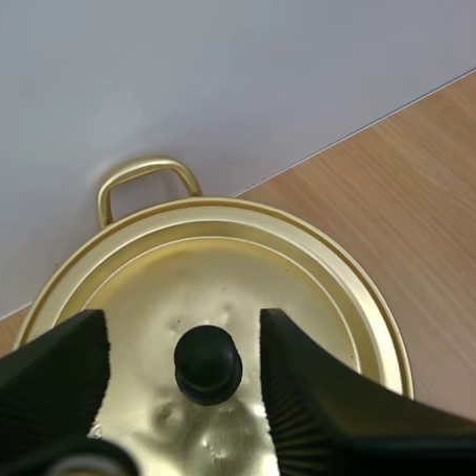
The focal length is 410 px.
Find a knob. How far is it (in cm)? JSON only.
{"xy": [207, 364], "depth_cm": 14.8}
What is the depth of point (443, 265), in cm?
27.7
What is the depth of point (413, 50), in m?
0.28
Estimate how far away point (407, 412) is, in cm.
6.1
